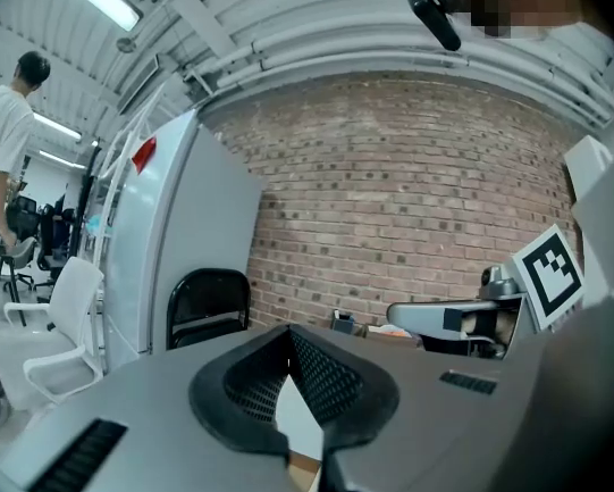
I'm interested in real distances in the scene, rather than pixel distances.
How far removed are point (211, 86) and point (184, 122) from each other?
138.2 centimetres

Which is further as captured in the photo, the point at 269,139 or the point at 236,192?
the point at 269,139

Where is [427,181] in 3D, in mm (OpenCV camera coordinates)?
(615, -319, 750)

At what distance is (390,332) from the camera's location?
2.089ft

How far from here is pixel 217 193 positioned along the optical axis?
0.627m

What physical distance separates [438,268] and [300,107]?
1348mm

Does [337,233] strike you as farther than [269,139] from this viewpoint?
No

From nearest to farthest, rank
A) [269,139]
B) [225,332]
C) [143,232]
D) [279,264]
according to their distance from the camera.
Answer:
1. [143,232]
2. [225,332]
3. [279,264]
4. [269,139]

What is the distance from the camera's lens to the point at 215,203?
2.046ft

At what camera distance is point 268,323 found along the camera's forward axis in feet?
2.903

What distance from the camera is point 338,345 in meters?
0.080

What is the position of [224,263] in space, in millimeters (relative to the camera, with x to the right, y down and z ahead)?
(-369, 79, 715)

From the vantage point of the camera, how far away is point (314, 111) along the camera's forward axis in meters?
1.006

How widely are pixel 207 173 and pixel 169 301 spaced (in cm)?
48.0

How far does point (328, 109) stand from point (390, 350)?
52.61 inches

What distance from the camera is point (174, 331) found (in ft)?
1.511

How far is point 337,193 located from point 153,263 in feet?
2.792

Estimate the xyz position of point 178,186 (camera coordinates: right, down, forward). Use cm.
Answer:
(-42.1, -19.4, 45.9)

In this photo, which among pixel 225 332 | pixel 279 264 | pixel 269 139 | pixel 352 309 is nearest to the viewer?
pixel 225 332

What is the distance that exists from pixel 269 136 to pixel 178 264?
3.456 ft

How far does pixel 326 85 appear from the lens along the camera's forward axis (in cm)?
102.0

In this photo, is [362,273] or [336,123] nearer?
[362,273]

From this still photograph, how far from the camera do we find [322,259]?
0.854 m
